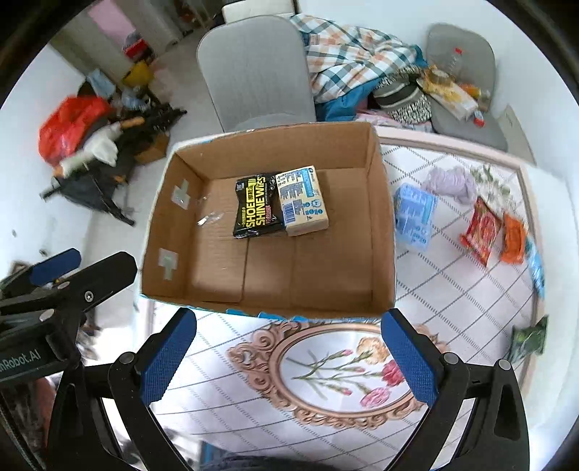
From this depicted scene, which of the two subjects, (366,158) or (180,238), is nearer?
(366,158)

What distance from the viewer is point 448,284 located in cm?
28.2

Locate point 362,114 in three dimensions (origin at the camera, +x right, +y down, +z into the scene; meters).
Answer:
(0.318, -0.556, 0.787)

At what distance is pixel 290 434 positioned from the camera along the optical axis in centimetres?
28.0

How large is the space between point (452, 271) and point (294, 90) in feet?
2.377

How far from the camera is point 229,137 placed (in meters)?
0.303

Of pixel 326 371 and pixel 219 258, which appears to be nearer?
pixel 326 371

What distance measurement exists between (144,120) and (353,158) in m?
1.738

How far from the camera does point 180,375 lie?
34.6 centimetres

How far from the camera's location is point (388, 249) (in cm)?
22.9

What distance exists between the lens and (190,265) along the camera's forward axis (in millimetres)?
379

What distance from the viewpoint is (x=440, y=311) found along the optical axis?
27.6 cm

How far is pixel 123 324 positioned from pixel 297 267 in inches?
62.66

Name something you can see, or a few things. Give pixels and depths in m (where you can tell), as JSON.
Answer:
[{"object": "light blue soft pack", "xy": [414, 216], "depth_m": 0.288}, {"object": "open brown cardboard box", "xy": [269, 266], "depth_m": 0.347}, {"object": "red packet", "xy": [482, 230]}, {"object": "crumpled lilac cloth", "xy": [451, 183], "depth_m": 0.281}, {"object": "green packet", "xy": [529, 338]}, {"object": "worktop", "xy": [253, 416], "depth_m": 0.301}]

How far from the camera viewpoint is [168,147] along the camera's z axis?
151.4 cm

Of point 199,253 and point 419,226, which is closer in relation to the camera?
point 419,226

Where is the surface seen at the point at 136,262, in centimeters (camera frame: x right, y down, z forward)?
(-106.2, 11.6, 132.0)

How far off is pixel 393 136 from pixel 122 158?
1807mm
